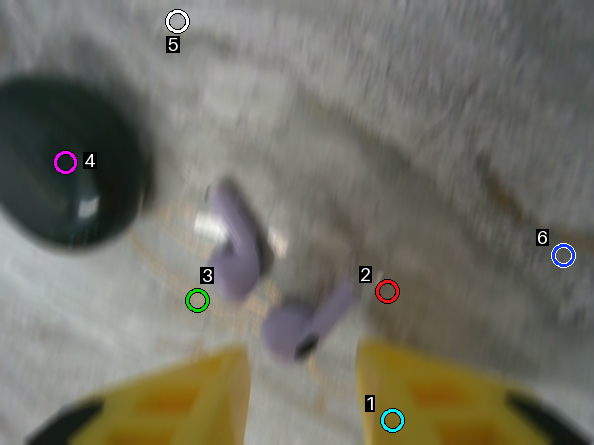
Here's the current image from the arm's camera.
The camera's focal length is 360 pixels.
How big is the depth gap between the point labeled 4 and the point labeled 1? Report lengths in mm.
27 mm.
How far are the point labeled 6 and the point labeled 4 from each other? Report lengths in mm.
117 mm.
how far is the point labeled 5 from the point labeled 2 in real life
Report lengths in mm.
84 mm.
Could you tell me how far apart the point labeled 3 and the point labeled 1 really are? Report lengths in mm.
76 mm.
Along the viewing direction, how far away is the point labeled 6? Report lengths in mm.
76 mm.
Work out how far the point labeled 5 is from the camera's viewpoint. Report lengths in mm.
86 mm.
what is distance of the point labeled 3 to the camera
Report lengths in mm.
119 mm.
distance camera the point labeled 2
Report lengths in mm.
94 mm.
